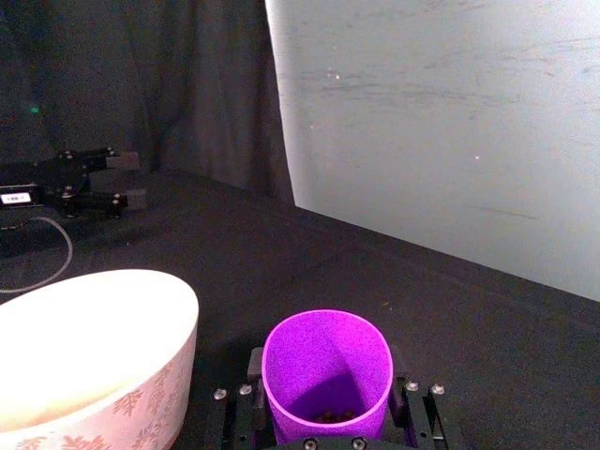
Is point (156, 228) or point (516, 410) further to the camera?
point (156, 228)

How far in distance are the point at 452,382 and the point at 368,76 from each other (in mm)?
647

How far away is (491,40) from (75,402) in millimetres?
689

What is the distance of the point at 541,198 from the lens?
0.591 m

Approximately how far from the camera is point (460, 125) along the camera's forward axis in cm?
64.7

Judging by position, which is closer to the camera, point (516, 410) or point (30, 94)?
point (516, 410)

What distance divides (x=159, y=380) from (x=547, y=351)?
269 mm

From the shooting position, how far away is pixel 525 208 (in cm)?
61.4

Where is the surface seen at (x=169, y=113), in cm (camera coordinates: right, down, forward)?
(-30.2, -26.0, 85.4)

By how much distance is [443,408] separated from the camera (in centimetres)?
12.9

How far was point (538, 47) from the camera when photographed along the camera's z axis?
0.532 metres

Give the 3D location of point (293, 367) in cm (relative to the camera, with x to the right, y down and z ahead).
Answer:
(-0.2, 6.3, 16.5)

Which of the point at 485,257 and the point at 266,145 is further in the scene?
the point at 266,145

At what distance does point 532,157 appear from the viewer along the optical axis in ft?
1.907

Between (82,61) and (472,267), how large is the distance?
2.563ft

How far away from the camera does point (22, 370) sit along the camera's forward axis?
226 millimetres

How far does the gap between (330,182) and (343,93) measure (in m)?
0.218

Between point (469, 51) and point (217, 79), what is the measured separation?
55.1 cm

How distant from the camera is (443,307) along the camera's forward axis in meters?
0.323

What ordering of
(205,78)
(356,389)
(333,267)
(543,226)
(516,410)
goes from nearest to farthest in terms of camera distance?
(356,389) < (516,410) < (333,267) < (543,226) < (205,78)

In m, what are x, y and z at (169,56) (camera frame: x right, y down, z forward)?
(-0.287, -0.373, 0.808)

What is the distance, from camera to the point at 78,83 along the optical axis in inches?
28.56

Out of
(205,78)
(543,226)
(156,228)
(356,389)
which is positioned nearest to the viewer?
(356,389)
